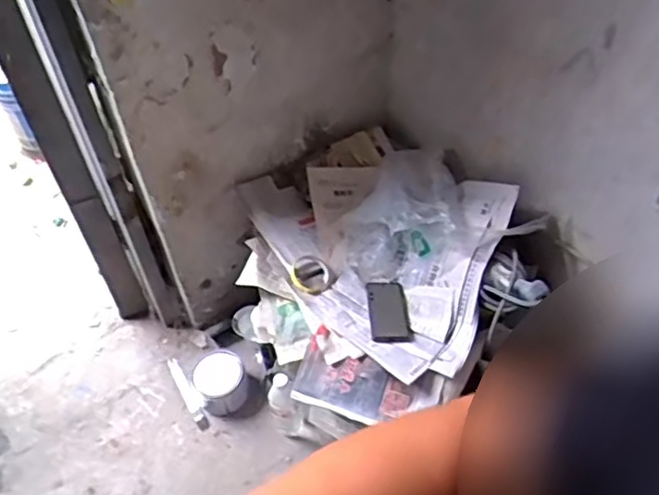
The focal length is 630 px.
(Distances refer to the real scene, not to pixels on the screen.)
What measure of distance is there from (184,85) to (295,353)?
1.934ft

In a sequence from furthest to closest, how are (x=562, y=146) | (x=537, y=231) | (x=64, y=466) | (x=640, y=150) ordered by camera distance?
(x=64, y=466) > (x=537, y=231) > (x=562, y=146) > (x=640, y=150)

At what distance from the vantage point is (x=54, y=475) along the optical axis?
153.9cm

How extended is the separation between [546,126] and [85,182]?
104.1cm

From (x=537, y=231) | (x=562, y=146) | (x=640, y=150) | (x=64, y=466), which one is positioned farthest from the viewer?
(x=64, y=466)

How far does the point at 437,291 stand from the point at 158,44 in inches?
28.93

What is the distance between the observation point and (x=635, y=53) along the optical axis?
39.74 inches

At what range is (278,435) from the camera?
5.096ft

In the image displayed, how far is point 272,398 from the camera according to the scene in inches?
56.21

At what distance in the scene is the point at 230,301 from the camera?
1823 mm

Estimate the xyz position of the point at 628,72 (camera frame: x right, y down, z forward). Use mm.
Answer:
(498, -290, 1027)

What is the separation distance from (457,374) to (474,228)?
0.295 metres

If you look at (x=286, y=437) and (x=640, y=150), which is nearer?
(x=640, y=150)

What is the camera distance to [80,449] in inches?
62.14

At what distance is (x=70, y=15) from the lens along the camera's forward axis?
3.668 ft

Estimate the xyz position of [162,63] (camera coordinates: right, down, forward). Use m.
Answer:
(-0.320, -0.352, 1.209)

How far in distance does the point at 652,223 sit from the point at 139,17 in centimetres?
101.6

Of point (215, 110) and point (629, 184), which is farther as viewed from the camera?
point (215, 110)

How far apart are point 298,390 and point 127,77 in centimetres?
68.4

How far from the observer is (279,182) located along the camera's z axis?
5.065 ft

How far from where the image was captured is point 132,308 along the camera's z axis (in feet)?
6.054

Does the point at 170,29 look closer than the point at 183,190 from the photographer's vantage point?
Yes

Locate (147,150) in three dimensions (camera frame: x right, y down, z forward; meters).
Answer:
(-0.379, -0.202, 1.317)
